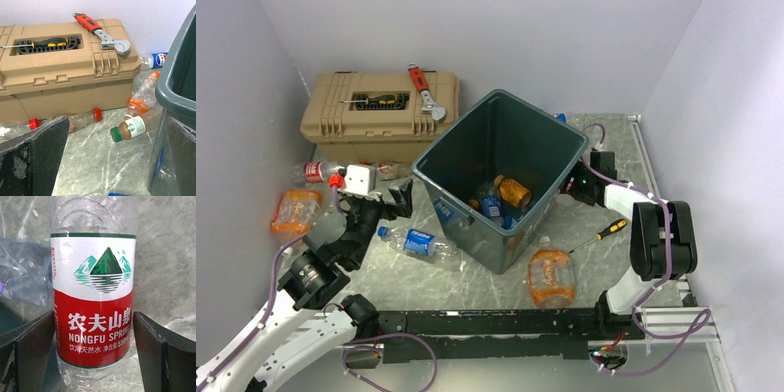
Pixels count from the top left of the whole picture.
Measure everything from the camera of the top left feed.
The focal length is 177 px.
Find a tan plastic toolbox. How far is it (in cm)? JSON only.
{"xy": [45, 77], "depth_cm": 39.7}
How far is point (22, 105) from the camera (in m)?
0.46
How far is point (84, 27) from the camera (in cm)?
49.4
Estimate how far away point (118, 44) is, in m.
0.41
